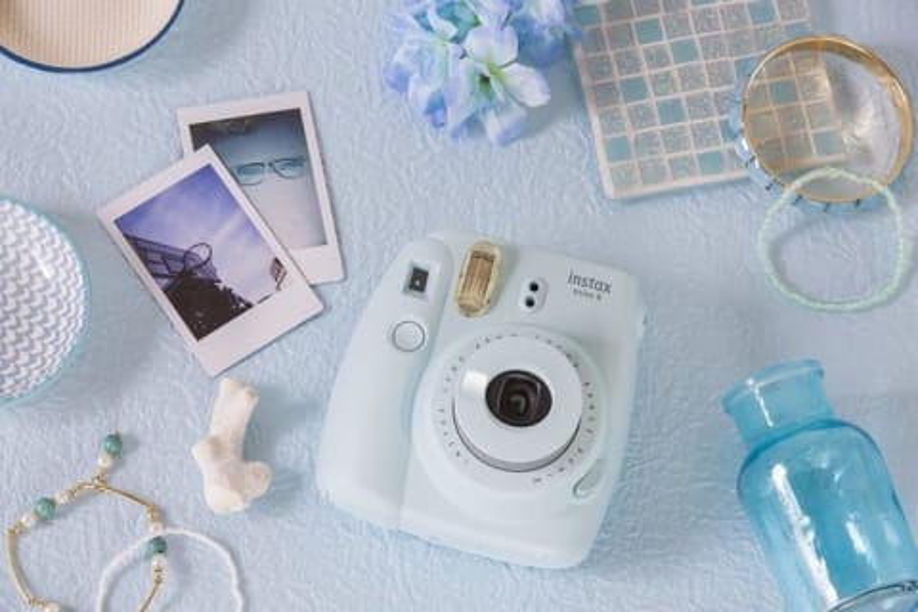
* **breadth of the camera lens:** 0.9 in
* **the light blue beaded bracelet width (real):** 2.5 in
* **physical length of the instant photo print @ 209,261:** 3.3 in
